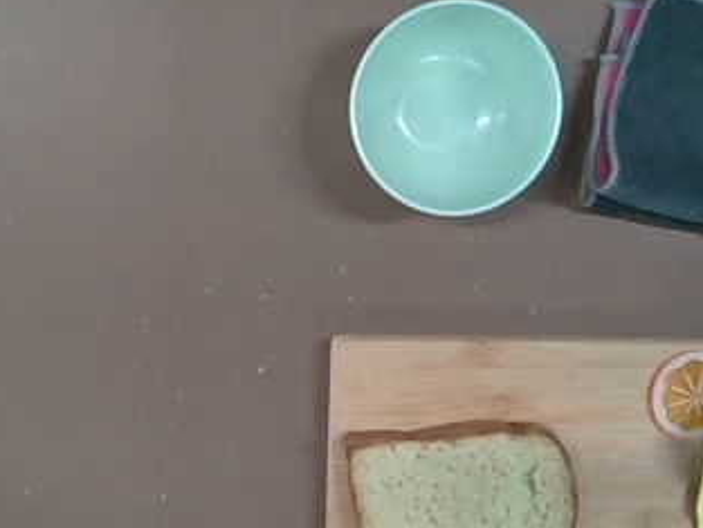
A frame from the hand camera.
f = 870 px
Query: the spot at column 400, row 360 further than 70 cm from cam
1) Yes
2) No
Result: 2
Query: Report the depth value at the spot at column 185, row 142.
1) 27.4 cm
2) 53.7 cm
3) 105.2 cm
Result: 2
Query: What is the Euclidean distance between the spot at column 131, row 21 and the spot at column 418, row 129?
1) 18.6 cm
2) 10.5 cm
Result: 1
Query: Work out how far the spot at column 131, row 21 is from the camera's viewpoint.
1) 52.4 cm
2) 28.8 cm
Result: 1
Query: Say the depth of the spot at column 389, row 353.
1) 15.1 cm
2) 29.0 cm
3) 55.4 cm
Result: 3
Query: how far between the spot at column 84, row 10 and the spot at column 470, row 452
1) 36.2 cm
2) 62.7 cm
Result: 1
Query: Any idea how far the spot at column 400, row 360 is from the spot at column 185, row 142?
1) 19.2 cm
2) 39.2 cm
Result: 1
